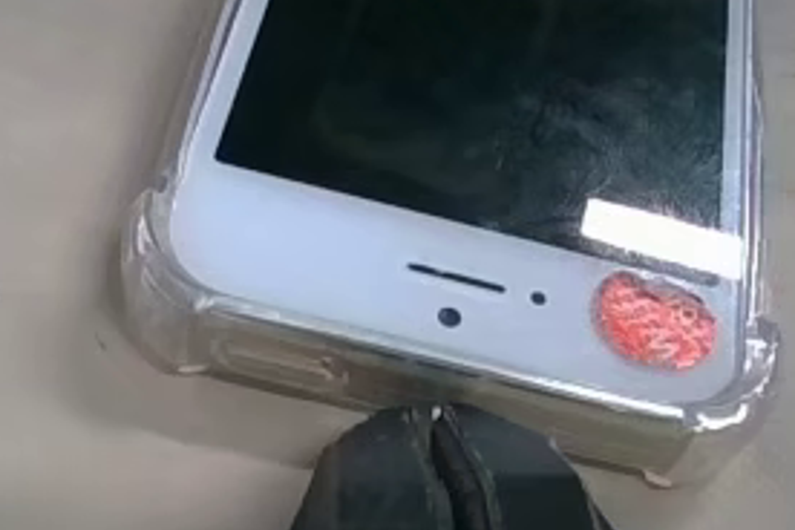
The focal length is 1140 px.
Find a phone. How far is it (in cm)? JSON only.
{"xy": [470, 148], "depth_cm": 11.1}
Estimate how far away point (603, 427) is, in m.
0.10
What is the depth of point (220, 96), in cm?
11.0
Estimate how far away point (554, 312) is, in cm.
10.2
